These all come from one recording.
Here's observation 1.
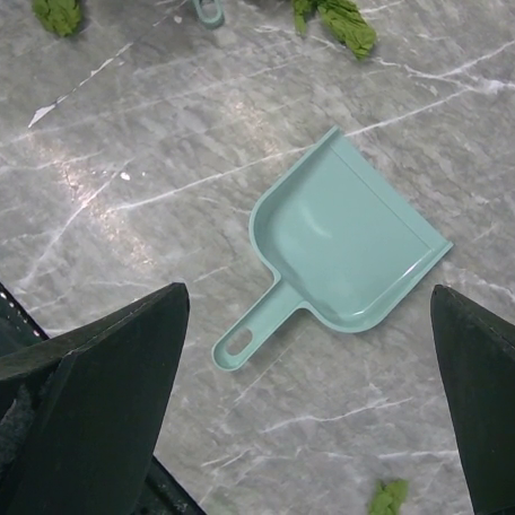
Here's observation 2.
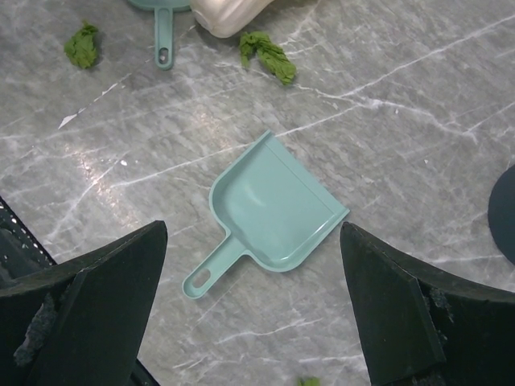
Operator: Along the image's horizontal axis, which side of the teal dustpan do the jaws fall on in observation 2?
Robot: right
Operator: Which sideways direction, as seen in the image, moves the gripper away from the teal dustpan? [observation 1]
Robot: left
